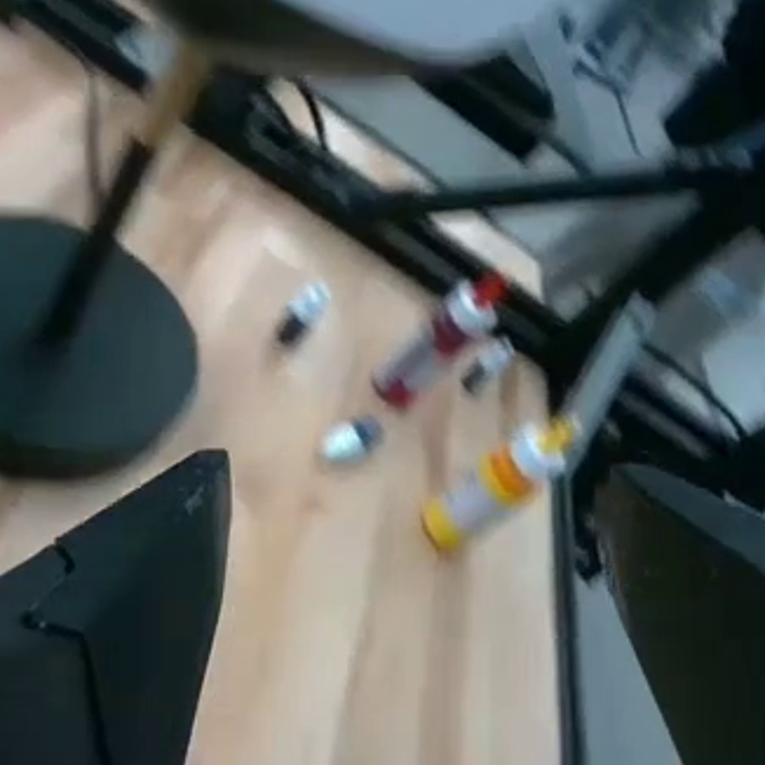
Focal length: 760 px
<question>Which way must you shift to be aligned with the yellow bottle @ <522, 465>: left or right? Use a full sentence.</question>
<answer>Relative to the end effector, the yellow bottle @ <522, 465> falls on the right.</answer>
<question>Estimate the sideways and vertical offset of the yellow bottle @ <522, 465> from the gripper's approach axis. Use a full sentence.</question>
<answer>It's 8.2 centimeters right and 14.7 centimeters down in the gripper's frame.</answer>
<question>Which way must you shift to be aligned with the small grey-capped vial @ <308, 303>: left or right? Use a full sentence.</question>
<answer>Relative to the end effector, the small grey-capped vial @ <308, 303> falls on the left.</answer>
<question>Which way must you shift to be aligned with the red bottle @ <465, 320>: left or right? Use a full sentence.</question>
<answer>Relative to the end effector, the red bottle @ <465, 320> falls on the right.</answer>
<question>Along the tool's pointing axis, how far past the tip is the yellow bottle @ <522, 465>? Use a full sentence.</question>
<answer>The yellow bottle @ <522, 465> lies ahead of the gripper tips, along the gripper axis, by 28.0 centimeters.</answer>
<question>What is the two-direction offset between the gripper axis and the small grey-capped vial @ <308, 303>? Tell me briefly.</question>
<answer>It's 4.0 centimeters left and 8.1 centimeters down.</answer>
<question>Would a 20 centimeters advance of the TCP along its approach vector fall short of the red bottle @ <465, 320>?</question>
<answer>yes</answer>
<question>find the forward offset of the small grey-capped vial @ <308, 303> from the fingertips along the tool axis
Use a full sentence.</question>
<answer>The forward distance from the fingertips along the tool axis to the small grey-capped vial @ <308, 303> is 37.4 centimeters.</answer>
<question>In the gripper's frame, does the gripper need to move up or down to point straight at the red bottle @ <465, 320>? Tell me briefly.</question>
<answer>Shift down.</answer>
